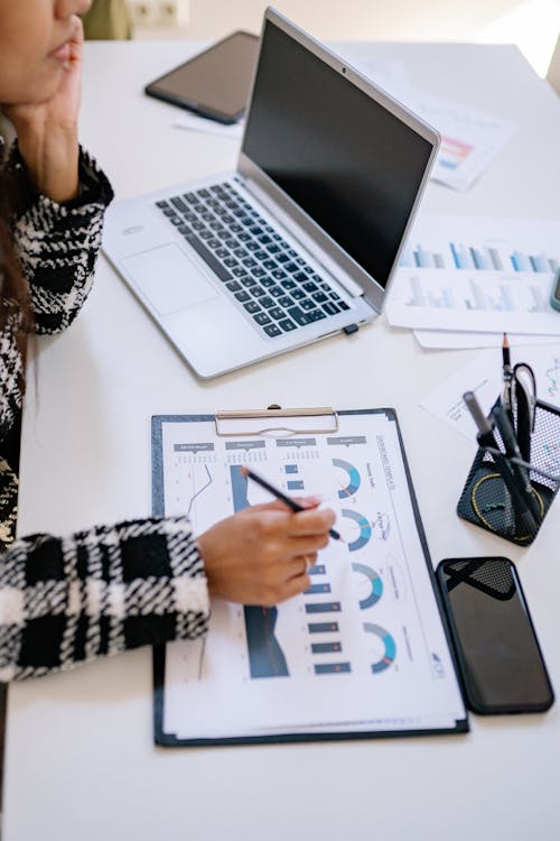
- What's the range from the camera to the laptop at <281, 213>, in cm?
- Around 124.5 centimetres
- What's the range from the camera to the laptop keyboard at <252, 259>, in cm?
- Around 119.5 centimetres
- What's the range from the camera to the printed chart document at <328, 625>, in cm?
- Around 94.0 centimetres
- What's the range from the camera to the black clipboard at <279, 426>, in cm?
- Around 106.1 centimetres
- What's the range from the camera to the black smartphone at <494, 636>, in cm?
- Around 94.4 centimetres
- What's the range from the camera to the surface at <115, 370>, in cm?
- Around 109.7 centimetres
